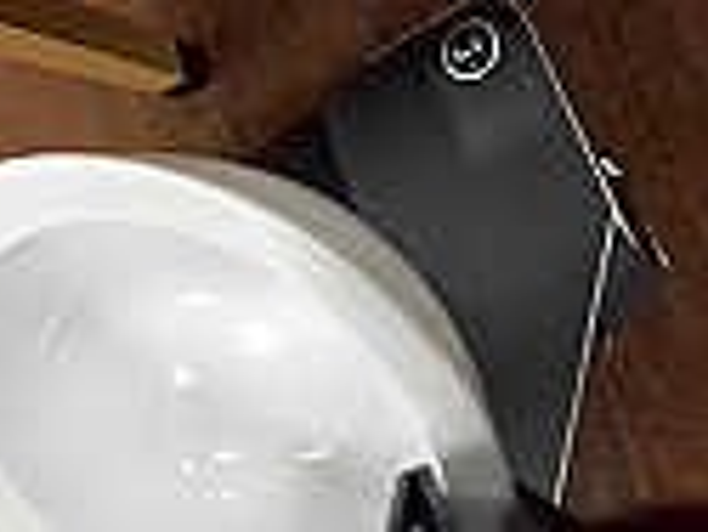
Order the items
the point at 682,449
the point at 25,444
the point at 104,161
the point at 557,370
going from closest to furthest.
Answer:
the point at 104,161 → the point at 25,444 → the point at 557,370 → the point at 682,449

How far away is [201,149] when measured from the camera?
99.0 centimetres

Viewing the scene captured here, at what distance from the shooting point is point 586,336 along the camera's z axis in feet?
1.376

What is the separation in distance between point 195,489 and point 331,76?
2.551 ft

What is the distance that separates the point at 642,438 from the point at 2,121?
152.5 centimetres

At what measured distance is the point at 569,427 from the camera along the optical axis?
0.425 metres

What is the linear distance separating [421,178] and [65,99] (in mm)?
1027

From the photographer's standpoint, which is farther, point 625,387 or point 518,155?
point 625,387

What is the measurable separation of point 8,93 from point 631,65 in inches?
53.58

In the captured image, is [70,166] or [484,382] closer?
[70,166]

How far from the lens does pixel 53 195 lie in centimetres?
13.5

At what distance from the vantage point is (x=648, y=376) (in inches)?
26.56

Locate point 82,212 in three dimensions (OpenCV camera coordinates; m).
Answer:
(-0.071, -0.014, 0.138)

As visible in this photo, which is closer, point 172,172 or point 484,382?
point 172,172

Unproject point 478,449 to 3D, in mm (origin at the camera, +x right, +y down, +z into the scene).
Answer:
(31, 45, 125)

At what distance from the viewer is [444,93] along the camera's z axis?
477mm

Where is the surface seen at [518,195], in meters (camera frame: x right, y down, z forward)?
(0.147, -0.063, 0.450)

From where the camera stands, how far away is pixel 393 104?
0.504 meters

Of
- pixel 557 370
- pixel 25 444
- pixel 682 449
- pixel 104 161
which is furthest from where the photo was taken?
pixel 682 449

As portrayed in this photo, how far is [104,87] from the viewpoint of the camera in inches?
43.70

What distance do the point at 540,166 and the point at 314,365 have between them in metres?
0.353

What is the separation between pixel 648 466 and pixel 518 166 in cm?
51.1

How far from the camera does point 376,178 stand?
20.47 inches
